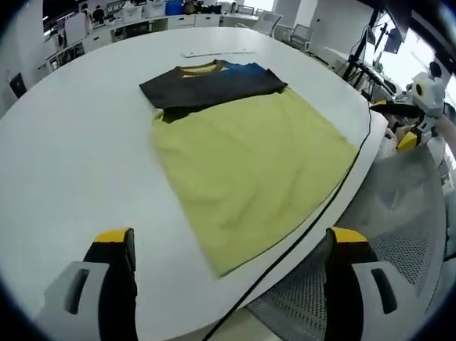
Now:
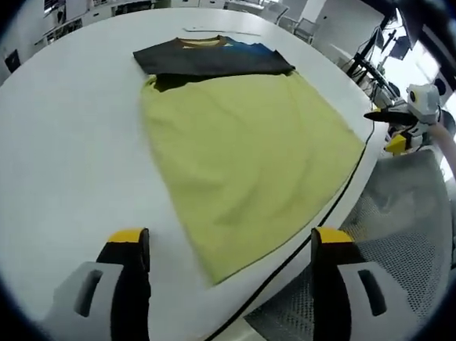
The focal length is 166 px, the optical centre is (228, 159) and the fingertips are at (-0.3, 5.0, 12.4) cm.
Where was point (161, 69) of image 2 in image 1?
[167, 103]
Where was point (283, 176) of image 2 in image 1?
[276, 187]
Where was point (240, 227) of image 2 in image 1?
[238, 230]
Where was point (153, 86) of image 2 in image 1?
[162, 119]
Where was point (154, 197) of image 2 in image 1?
[169, 210]
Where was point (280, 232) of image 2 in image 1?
[274, 233]
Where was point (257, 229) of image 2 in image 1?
[254, 232]
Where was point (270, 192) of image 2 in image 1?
[264, 202]
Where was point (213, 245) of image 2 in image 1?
[217, 245]
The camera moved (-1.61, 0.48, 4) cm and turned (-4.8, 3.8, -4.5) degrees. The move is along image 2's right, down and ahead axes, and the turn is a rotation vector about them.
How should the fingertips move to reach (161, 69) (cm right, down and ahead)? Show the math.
Same point in image 1: (167, 103)
Lens distortion: too large to triangulate
Estimated depth ≈ 21.9 cm
Right of the camera ≈ -10.8 cm
Down from the camera ≈ -14.2 cm
From the fingertips = (right, down, depth) - fingertips = (-10.8, -14.2, 21.9) - (-0.3, 5.0, 12.4) = (-10.5, -19.2, 9.5) cm
If I closed now, would that point be between the fingertips? no
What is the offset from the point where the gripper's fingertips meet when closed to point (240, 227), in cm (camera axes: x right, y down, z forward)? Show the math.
Same point in image 1: (238, 230)
Lens distortion: small
Without the rotation = (238, 230) rotated by (4.8, -3.8, 4.5) degrees = (222, 214)
Parallax in x = 222 - 240 = -18 px
Pixels from centre = 222 - 228 = -6 px
Depth = (focal length * move right - pixels from centre * move ahead) / parallax = (166 * (-1.61) - (-6) * 4) / (-18) = (-267.26 - (-24)) / (-18) = -243.26 / (-18) = 13.5 cm
Right of the camera ≈ 1.0 cm
Down from the camera ≈ 5.9 cm
From the fingertips = (right, down, depth) - fingertips = (1.0, 5.9, 13.5) - (-0.3, 5.0, 12.4) = (1.3, 0.9, 1.1) cm
If I closed now, would that point be between the fingertips? maybe
